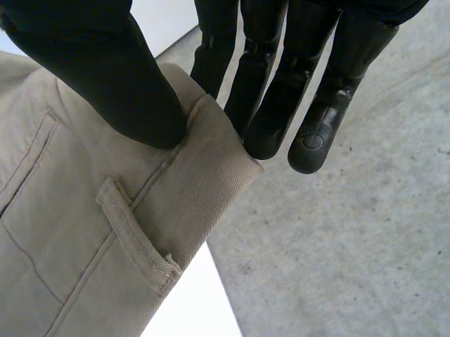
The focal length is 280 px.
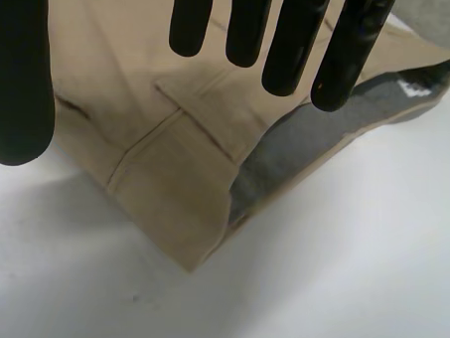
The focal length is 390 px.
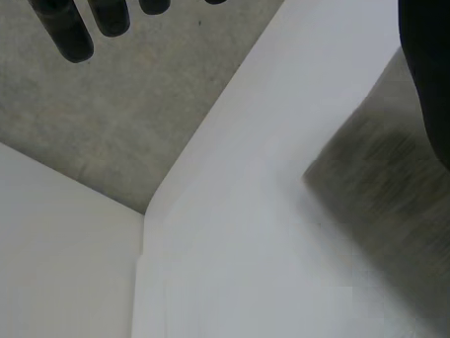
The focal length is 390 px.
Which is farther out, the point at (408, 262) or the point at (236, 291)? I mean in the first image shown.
The point at (236, 291).
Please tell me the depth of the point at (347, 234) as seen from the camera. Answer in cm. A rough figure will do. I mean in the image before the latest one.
About 20 centimetres.
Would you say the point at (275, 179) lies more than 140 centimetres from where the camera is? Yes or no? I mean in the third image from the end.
No.
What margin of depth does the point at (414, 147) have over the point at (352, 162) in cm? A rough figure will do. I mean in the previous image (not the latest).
About 5 centimetres.
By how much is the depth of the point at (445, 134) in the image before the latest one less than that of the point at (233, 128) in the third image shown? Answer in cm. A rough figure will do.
18 centimetres.
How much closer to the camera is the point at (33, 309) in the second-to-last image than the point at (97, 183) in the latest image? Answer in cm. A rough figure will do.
61 centimetres.
